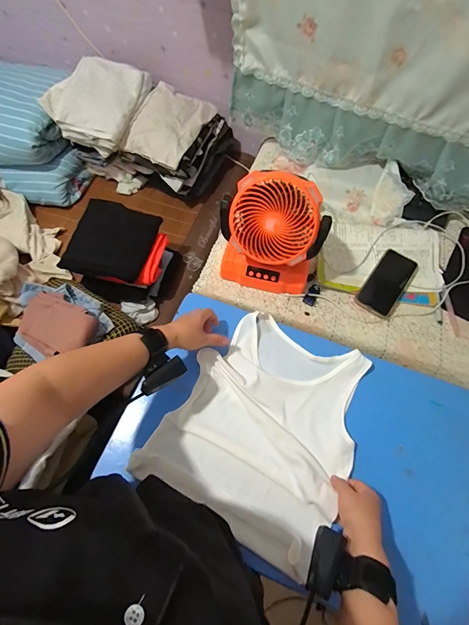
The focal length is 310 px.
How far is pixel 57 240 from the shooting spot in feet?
3.821

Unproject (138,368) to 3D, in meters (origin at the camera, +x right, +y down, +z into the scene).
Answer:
(-0.135, 0.078, 0.433)

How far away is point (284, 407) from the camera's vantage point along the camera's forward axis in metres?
0.566

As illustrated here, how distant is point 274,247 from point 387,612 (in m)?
0.507

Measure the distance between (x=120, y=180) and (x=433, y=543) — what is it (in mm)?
1441

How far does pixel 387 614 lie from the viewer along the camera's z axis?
32.8 cm

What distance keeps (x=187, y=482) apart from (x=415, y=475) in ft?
1.294

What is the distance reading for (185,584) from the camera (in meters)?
0.189

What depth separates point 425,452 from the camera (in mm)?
552

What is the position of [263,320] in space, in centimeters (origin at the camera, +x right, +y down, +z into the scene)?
(6.0, 1.7, 63.5)

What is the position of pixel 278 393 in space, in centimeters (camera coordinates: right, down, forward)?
(8.0, 15.0, 57.1)

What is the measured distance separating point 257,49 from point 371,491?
0.922 meters

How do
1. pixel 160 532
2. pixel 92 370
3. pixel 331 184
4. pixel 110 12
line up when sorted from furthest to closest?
pixel 110 12 → pixel 331 184 → pixel 92 370 → pixel 160 532

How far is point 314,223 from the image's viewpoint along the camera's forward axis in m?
0.531

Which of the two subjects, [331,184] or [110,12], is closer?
[331,184]

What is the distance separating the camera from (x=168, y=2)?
1014 mm

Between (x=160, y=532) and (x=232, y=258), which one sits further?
(x=232, y=258)

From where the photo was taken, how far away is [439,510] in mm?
509

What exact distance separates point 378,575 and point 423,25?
851mm

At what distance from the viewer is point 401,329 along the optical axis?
658 millimetres

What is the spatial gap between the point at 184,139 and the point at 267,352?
2.799 ft

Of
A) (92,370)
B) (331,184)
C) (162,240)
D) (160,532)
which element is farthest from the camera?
(162,240)

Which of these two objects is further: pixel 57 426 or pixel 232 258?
pixel 232 258
